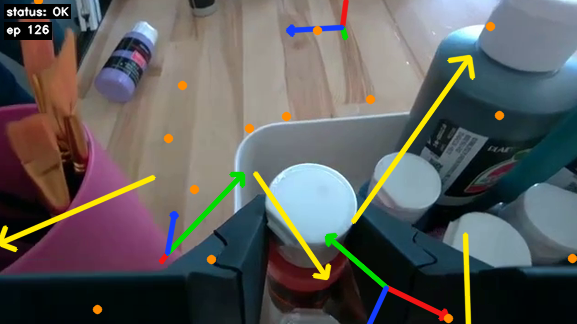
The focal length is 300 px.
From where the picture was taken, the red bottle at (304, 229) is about 8.5 cm away.
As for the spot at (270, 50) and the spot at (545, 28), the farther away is the spot at (270, 50).
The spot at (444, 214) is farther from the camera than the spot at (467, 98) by 4.9 cm.
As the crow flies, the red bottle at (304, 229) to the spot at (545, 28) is 8.9 cm.
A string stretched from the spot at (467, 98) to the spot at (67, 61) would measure 12.5 cm.
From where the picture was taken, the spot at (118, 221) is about 11.8 cm away.
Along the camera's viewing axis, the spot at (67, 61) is 8.1 cm out.
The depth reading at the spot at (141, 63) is 30.5 cm.
